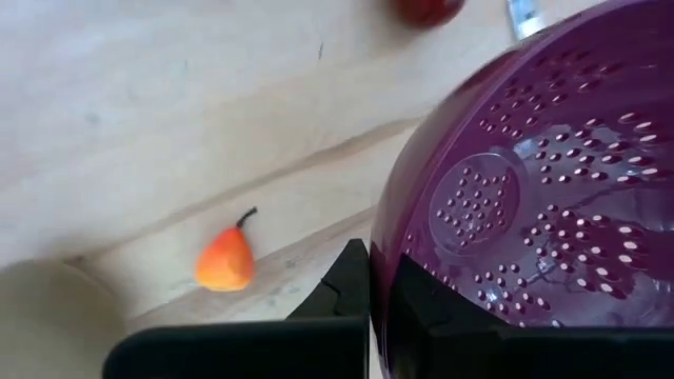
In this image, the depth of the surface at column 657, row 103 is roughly 12.0 cm.
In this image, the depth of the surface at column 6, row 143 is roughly 16.6 cm.
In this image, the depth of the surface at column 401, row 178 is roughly 9.1 cm.
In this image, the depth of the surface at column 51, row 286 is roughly 16.5 cm.
